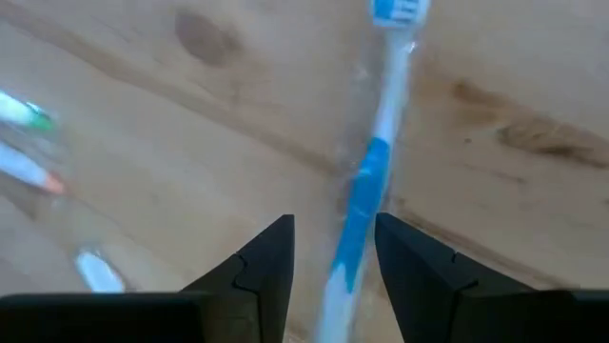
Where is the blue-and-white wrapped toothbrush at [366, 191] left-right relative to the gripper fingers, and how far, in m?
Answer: right by 0.011 m
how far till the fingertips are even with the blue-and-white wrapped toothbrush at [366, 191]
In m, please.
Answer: 0.014 m
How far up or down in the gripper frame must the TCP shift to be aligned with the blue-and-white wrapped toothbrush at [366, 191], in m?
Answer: up by 0.006 m
